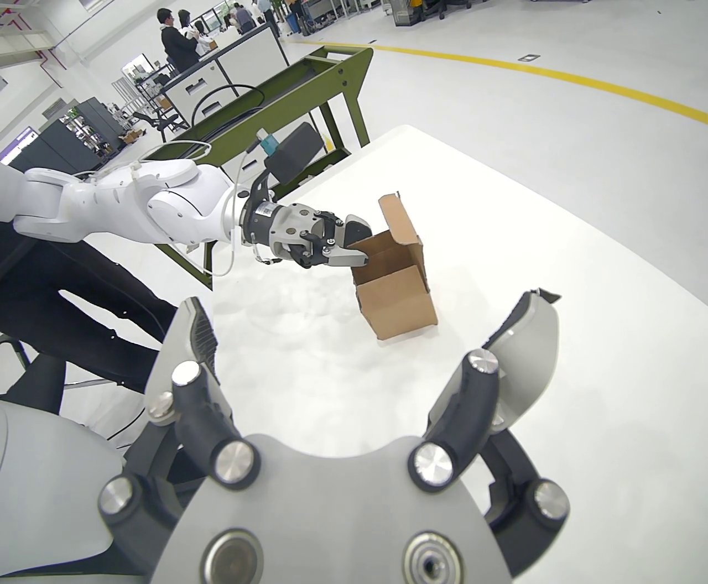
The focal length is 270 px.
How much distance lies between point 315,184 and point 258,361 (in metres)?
0.443

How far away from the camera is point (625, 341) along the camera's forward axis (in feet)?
0.819

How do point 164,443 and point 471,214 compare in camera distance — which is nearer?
point 164,443

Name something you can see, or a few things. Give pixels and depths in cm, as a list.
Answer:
- carton [395,288]: 30.1 cm

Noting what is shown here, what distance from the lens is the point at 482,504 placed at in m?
0.227

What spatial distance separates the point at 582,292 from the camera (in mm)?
292

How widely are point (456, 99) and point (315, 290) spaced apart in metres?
2.038

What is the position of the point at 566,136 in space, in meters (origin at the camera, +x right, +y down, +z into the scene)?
(1.080, -0.708, 1.237)

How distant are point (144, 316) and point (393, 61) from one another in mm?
3281

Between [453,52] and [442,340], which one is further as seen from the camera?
[453,52]

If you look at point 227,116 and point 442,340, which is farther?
point 227,116

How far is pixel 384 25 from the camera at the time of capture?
12.715 ft

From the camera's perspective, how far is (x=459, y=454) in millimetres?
62

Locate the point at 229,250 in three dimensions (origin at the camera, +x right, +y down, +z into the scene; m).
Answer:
(-0.298, -0.073, 0.657)

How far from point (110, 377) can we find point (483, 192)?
119.1cm

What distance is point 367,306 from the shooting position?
12.18 inches

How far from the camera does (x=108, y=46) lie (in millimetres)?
4212

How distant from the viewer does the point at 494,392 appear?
0.073m
